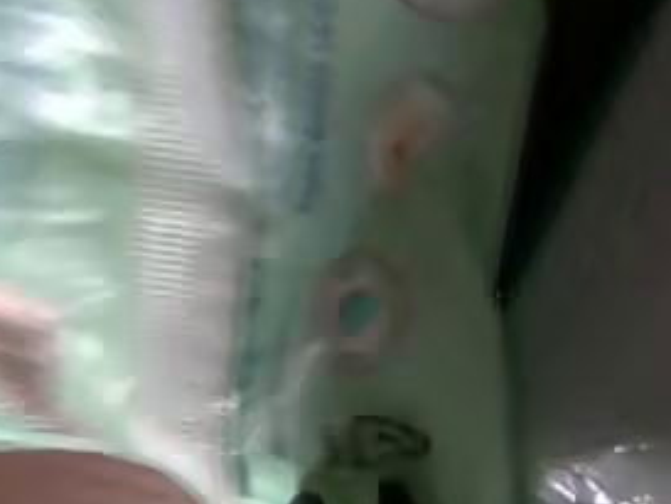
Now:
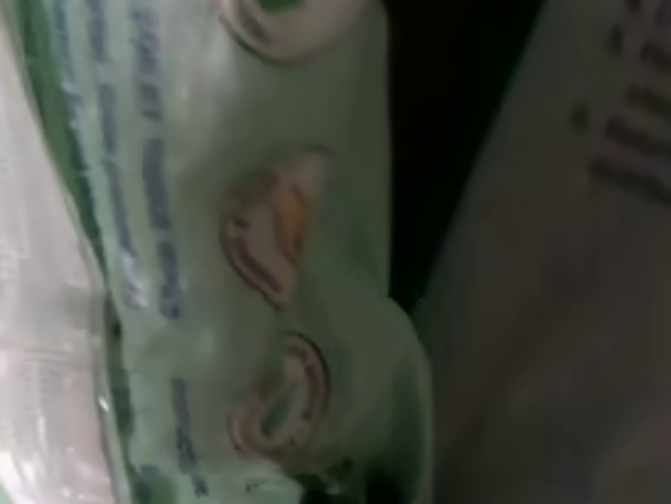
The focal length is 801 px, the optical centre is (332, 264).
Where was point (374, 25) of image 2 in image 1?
[522, 15]
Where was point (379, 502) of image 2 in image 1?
on the gripper
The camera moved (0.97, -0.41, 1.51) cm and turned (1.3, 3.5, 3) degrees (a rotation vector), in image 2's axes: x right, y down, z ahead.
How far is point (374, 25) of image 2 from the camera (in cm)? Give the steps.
Same point in image 1: (522, 15)
Lens distortion: small
Corrected for the turn = (522, 15) rotated by (-1.3, -3.5, -3) degrees = (457, 29)
Shift in x = 457 - 374 = 83 px
Pixels from centre = 457 - 332 = 125 px
Depth = (focal length * move right - pixels from centre * move ahead) / shift = (801 * 0.97 - 125 * 1.51) / 83 = (776.97 - 188.75) / 83 = 588.22 / 83 = 7.1 cm
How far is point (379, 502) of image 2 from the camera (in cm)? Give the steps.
Same point in image 1: it moves with the camera, so can't triangulate
Estimated depth ≈ 8.8 cm
